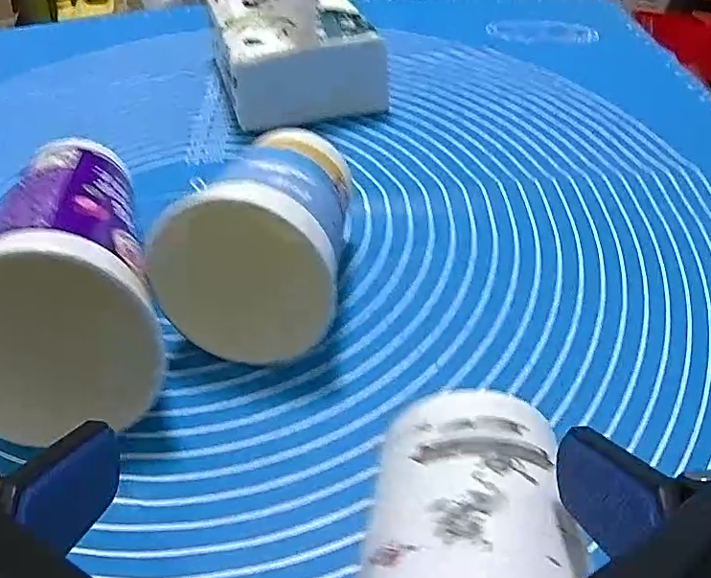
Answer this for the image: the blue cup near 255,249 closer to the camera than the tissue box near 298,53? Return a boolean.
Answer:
true
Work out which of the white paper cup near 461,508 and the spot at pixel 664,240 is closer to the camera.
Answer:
white paper cup near 461,508
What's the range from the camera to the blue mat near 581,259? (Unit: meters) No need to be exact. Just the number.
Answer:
0.31
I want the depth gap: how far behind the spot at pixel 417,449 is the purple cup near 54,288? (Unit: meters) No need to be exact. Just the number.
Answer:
0.03
